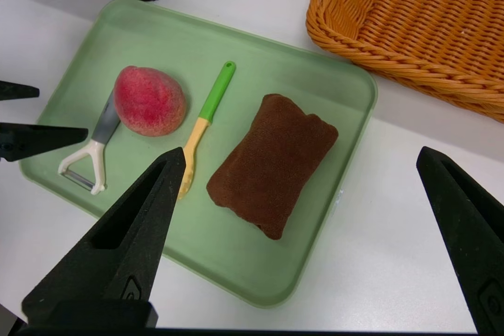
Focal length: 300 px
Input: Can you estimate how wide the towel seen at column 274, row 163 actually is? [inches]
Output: Approximately 2.9 inches.
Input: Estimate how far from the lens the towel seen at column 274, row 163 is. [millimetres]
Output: Approximately 266 millimetres.
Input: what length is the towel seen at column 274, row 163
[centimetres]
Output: Approximately 11.0 centimetres.
